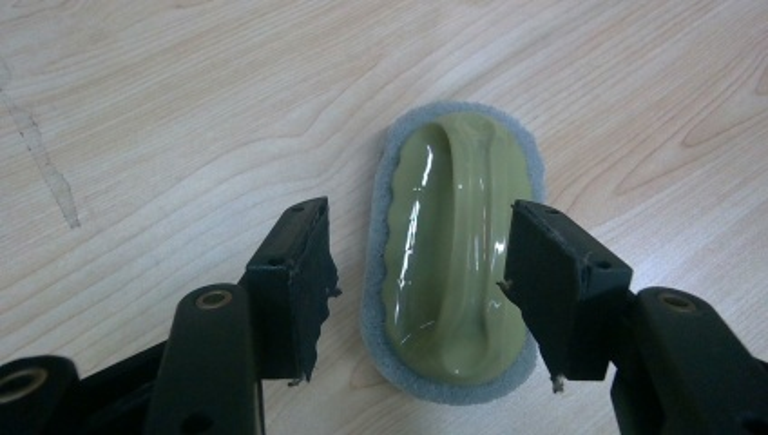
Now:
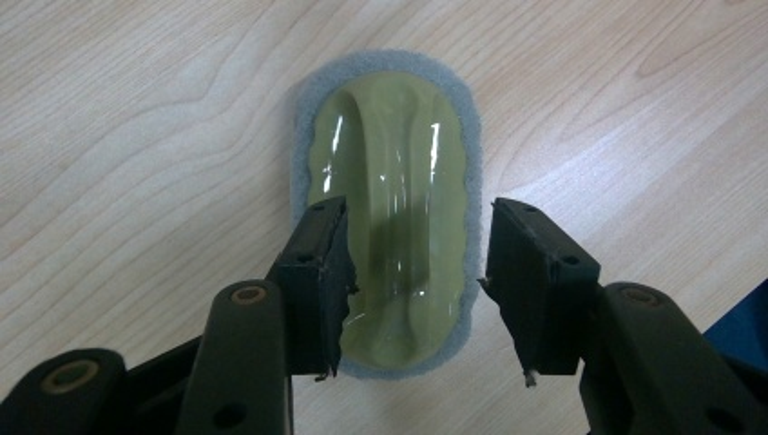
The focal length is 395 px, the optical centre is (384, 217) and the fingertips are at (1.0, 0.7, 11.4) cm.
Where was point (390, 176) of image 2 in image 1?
[471, 183]
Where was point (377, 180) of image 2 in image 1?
[458, 188]
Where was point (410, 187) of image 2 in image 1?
[491, 197]
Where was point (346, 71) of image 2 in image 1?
[429, 114]
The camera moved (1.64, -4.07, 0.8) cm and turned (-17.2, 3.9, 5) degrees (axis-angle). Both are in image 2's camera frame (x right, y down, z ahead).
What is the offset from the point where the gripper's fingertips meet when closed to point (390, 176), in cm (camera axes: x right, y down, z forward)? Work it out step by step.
Same point in image 1: (471, 183)
Lens distortion: small
Without the rotation = (471, 183) rotated by (17.2, -3.9, -5) degrees = (440, 51)
Shift in y = 51 - 176 = -125 px
Pixels from centre = 51 - 217 = -166 px
Depth = (focal length × move down - pixels from centre × move ahead) / shift = (395 × (-4.07) - (-166) × 0.8) / (-125) = (-1607.65 - (-132.8)) / (-125) = -1474.85 / (-125) = 11.8 cm
Right of the camera = (x - centre x) × depth / focal length = (390 - 384) × 11.8 / 395 = 0.2 cm
Down from the camera = (y - centre y) × depth / focal length = (176 - 217) × 11.8 / 395 = -1.2 cm
From the fingertips = (right, down, depth) - fingertips = (0.2, -1.2, 11.8) - (1.0, 0.7, 11.4) = (-0.8, -1.9, 0.4) cm
Would closing now pinch that exact spot? maybe
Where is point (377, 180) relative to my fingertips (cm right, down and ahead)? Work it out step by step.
Same point in image 1: (458, 188)
Lens distortion: small
Without the rotation = (458, 188) rotated by (17.2, -3.9, -5) degrees = (426, 58)
Shift in y = 58 - 180 = -122 px
Pixels from centre = 58 - 217 = -159 px
Depth = (focal length × move down - pixels from centre × move ahead) / shift = (395 × (-4.07) - (-159) × 0.8) / (-122) = (-1607.65 - (-127.2)) / (-122) = -1480.45 / (-122) = 12.1 cm
Right of the camera = (x - centre x) × depth / focal length = (377 - 384) × 12.1 / 395 = -0.2 cm
Down from the camera = (y - centre y) × depth / focal length = (180 - 217) × 12.1 / 395 = -1.1 cm
From the fingertips = (right, down, depth) - fingertips = (-0.2, -1.1, 12.1) - (1.0, 0.7, 11.4) = (-1.2, -1.8, 0.7) cm
Would closing now pinch that exact spot? maybe
